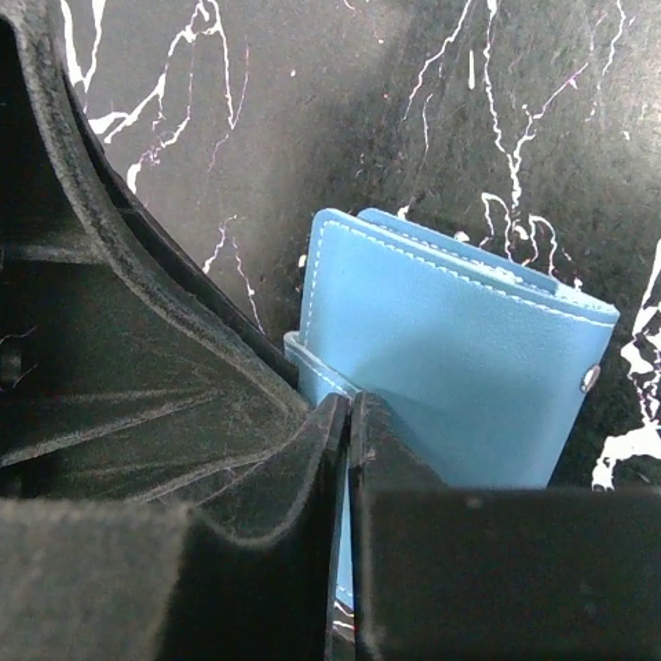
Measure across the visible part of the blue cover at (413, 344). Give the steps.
Physical size ≈ 7.4 cm
Opposite edges: (303, 300), (577, 412)
Size in pixels = sqrt((577 - 303)^2 + (412 - 300)^2) = 296 px
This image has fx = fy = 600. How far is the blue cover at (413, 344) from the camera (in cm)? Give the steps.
Distance = focal length * physical size / size in pixels = 600 * 7.4 / 296 = 15.0 cm
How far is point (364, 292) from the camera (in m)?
0.148
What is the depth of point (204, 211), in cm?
19.2
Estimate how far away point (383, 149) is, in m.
0.159
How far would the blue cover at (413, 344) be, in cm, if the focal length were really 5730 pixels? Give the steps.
Distance = focal length * physical size / size in pixels = 5730 * 7.4 / 296 = 143.2 cm
